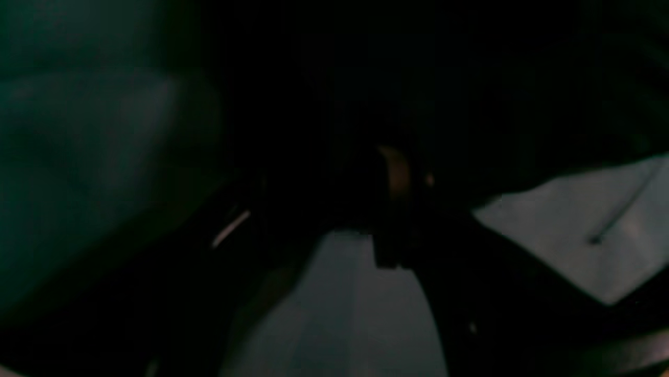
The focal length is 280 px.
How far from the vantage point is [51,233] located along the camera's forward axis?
0.292 ft

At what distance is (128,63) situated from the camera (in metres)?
0.094

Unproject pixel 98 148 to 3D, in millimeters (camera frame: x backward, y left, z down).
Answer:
(-92, 79, -14)

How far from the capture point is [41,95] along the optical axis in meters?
0.087

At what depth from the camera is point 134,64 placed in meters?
0.095

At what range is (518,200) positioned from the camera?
0.151 metres

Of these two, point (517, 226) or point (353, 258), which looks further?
point (517, 226)

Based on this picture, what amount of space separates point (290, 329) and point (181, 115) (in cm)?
9.3

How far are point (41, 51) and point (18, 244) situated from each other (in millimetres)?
60

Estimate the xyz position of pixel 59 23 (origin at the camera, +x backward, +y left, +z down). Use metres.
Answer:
(-0.088, 0.089, -0.053)

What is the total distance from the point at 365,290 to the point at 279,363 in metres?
0.046

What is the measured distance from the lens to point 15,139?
0.280ft

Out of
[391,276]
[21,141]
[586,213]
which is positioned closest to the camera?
[21,141]

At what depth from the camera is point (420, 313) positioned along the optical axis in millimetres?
139

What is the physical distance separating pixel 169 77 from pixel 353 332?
12.6 centimetres

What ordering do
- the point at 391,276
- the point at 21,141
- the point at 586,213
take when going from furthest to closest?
the point at 586,213
the point at 391,276
the point at 21,141

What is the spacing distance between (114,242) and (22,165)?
0.035 metres

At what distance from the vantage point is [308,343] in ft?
0.397

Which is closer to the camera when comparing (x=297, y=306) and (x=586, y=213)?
(x=297, y=306)

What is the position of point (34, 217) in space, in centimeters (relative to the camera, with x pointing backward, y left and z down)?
(-8.7, 9.6, 0.8)

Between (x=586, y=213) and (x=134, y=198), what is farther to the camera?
(x=586, y=213)

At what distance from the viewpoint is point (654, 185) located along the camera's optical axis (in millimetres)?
198

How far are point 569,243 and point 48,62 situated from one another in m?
0.257
